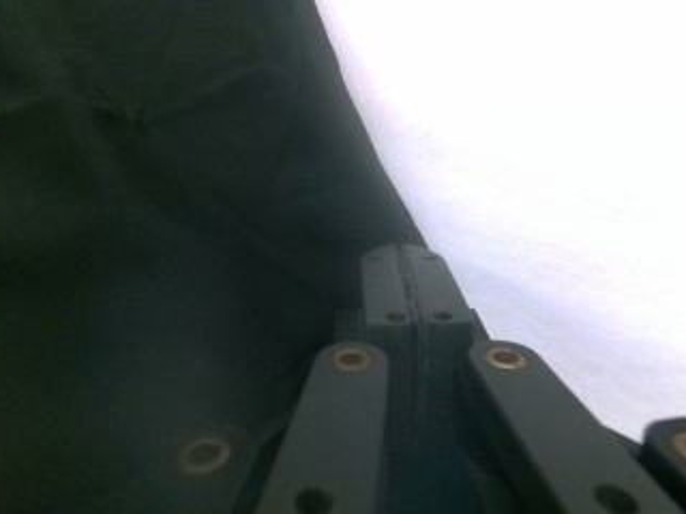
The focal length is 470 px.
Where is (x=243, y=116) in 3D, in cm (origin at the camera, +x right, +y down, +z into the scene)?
(-3.1, -4.4, 14.7)

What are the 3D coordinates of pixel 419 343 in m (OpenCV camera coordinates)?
(0.013, 0.015, 0.078)

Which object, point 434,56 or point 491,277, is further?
point 434,56

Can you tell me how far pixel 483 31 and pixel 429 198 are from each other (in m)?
0.077

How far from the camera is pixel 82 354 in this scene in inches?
4.27

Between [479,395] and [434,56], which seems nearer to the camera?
[479,395]

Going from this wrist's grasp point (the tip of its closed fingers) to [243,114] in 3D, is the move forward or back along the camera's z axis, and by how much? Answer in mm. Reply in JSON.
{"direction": "forward", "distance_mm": 36}

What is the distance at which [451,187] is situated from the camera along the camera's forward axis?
13.5 cm

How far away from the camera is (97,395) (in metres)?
0.103

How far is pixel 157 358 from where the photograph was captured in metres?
0.110

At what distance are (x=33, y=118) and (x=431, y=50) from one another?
0.429 feet

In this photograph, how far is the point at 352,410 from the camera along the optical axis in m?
0.060

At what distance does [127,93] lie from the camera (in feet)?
0.510

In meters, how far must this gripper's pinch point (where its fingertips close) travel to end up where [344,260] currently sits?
0.015

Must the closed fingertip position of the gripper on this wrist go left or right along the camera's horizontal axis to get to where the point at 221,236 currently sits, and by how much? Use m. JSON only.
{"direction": "left", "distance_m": 0.045}

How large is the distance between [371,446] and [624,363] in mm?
86

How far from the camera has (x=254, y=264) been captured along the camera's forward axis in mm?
125

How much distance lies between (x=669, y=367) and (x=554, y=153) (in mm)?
67

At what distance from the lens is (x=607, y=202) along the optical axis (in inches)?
5.18

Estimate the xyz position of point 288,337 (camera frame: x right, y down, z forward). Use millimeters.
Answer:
(-14, 20, 117)

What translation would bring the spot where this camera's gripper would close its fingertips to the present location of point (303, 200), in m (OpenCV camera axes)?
(-0.023, -0.022, 0.015)

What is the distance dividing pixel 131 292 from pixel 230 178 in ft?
0.136

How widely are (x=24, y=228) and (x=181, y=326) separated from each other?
0.170ft

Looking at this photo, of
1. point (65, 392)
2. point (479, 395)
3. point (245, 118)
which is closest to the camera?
point (479, 395)

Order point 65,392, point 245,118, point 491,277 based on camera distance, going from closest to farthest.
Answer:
1. point 65,392
2. point 491,277
3. point 245,118

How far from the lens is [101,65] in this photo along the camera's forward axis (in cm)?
16.2
